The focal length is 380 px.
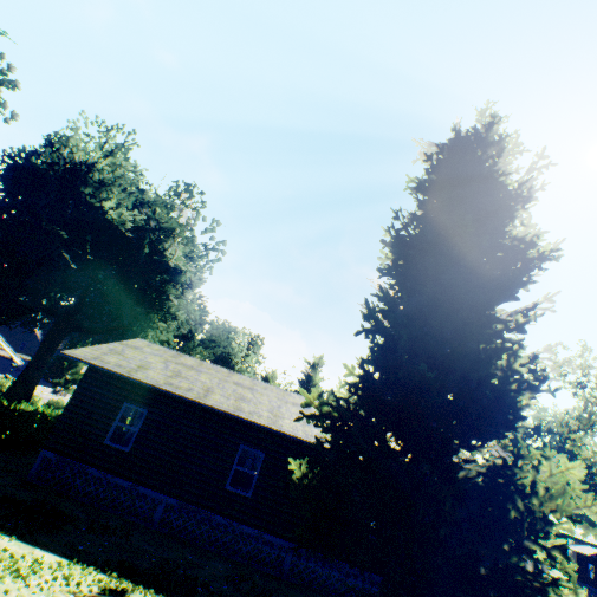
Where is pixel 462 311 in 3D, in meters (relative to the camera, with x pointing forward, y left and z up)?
(12.90, -5.60, -0.39)

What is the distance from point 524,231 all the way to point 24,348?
284ft

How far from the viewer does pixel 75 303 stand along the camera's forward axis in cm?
3115

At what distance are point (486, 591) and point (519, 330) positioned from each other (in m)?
6.94

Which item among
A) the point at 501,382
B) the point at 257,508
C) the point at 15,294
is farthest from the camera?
the point at 15,294

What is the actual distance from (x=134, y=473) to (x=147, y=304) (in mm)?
18341

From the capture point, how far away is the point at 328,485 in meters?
12.9

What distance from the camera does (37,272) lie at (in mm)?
29708

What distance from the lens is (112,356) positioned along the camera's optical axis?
16582 millimetres

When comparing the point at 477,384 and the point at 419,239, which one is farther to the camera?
the point at 419,239

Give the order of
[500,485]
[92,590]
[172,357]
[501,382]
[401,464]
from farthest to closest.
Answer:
[172,357]
[401,464]
[501,382]
[500,485]
[92,590]

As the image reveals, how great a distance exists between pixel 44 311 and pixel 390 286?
108 feet

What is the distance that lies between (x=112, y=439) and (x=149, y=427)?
23.6ft

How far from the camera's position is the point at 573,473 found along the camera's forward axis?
9.15 metres

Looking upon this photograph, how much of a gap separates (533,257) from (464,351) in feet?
17.1

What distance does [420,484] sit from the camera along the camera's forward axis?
1179 centimetres

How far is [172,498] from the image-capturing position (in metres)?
14.7

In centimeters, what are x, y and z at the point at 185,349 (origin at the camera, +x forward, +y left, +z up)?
(3754, 1105, -479)

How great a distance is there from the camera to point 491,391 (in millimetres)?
10988

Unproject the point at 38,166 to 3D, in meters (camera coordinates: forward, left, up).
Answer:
(23.26, 16.29, 8.38)

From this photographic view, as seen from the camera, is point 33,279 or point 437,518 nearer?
point 437,518

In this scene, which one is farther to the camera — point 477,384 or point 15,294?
point 15,294

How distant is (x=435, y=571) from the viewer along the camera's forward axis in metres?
11.2
